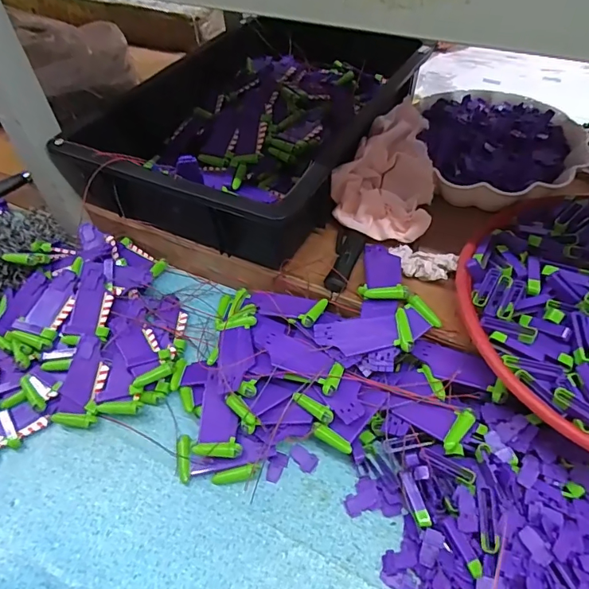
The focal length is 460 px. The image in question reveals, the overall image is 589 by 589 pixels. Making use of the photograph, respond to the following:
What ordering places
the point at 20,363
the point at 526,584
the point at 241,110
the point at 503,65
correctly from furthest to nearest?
the point at 503,65 > the point at 241,110 > the point at 20,363 > the point at 526,584

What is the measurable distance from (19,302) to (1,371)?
7.7cm

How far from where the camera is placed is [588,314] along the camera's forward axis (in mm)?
389

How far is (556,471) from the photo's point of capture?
14.95 inches

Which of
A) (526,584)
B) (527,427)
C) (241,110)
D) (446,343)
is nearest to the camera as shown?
(526,584)

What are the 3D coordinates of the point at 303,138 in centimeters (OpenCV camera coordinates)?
(1.2, -19.7, 57.6)

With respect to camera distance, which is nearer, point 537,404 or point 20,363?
point 537,404

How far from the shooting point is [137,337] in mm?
487

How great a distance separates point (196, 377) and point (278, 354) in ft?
0.31

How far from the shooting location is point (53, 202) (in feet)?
1.93

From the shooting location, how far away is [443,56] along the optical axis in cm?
97.5

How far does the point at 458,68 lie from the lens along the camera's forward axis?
0.93m

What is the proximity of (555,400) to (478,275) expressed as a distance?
133 millimetres

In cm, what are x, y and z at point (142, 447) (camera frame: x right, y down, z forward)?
(-14.6, 14.8, 44.1)

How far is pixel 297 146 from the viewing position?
22.30 inches

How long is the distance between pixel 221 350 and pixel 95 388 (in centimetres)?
13.2

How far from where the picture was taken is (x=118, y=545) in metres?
0.39

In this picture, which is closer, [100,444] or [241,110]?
[100,444]

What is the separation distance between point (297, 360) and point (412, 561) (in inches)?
7.34

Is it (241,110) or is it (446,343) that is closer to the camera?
(446,343)

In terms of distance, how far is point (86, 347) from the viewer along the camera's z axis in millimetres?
468

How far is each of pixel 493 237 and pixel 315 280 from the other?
0.19 m

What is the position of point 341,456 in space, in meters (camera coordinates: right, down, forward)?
(0.044, 0.150, 0.423)
